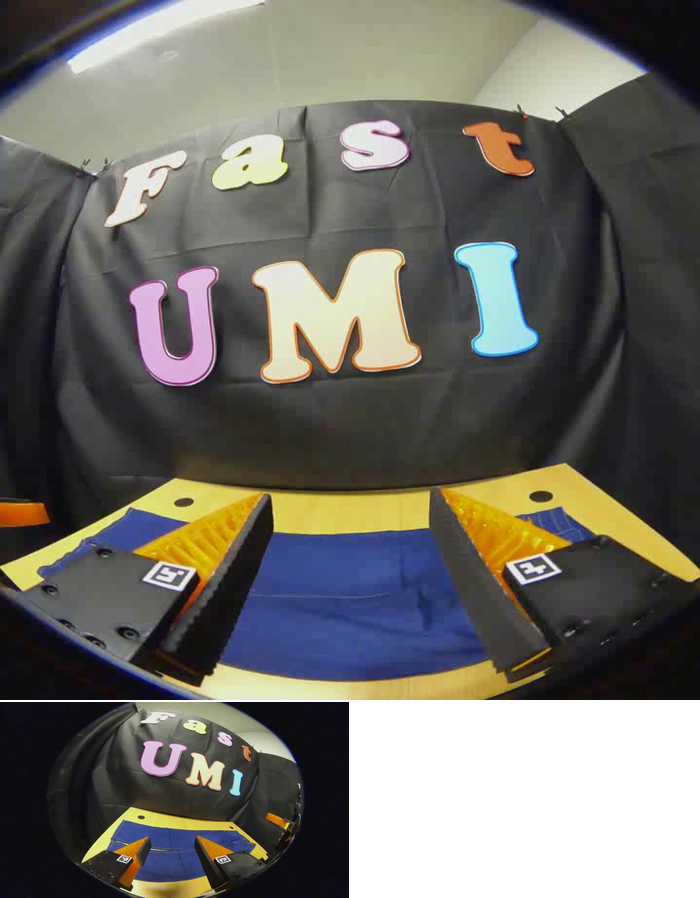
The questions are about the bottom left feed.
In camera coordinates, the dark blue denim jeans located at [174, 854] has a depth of three hundred two millimetres.
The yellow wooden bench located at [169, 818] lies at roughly six hundred thirty-three millimetres from the camera.
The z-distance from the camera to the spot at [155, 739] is four hundred forty millimetres.
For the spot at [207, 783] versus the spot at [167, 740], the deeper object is the spot at [207, 783].
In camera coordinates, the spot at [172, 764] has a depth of five hundred thirteen millimetres.
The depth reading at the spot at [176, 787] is five hundred eighty-nine millimetres.
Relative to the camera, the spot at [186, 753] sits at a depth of five hundred three millimetres.
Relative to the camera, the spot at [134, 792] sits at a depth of five hundred seventy-seven millimetres.
